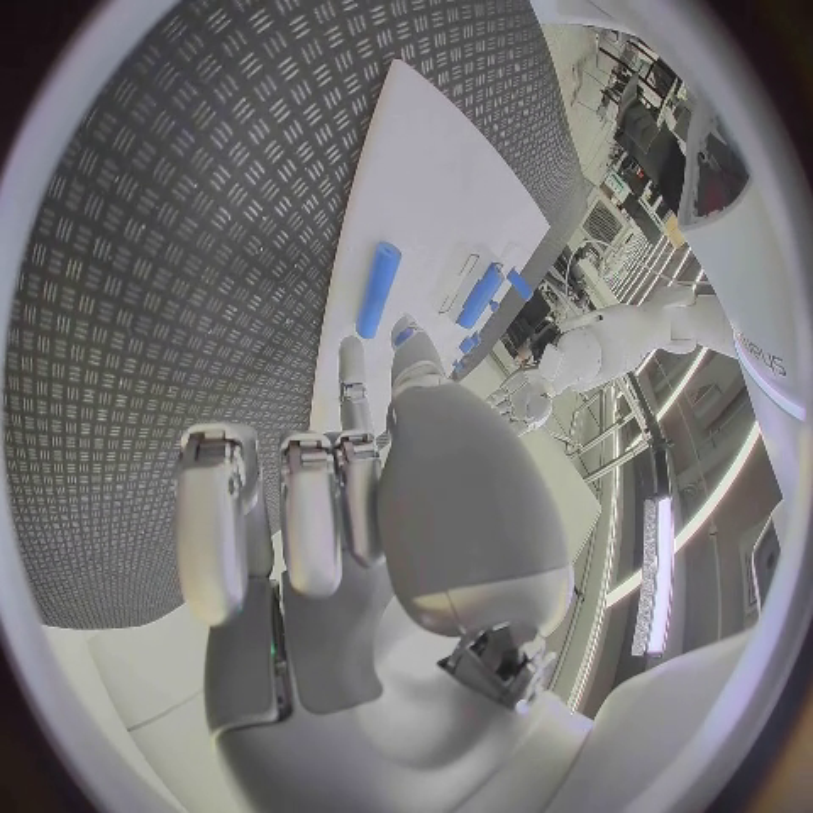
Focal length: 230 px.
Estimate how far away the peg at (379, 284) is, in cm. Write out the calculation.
Physical size ≈ 5.0 cm
Opposite edges: (367, 337), (389, 245)
Apparent size = √((389 - 367)² + (337 - 245)²) = 95 px
Distance from the camera = focal length · physical size / apparent size = 230 · 5.0 / 95 = 12.1 cm
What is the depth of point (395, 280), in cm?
15.2
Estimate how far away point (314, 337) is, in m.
0.141
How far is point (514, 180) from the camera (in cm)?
15.0
